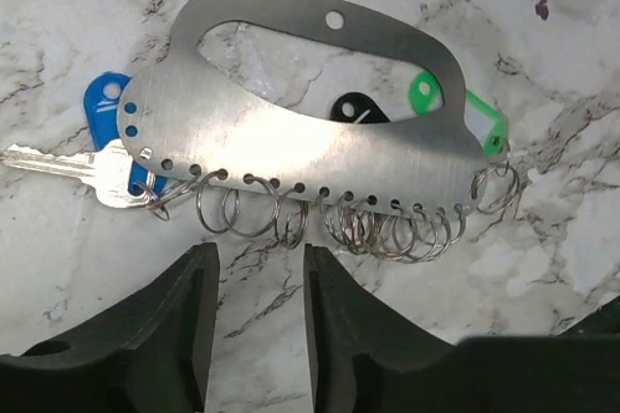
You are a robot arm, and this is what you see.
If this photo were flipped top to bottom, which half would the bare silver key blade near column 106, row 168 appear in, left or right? left
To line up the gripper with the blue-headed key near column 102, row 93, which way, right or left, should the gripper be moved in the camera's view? left
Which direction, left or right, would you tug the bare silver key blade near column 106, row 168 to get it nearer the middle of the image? right
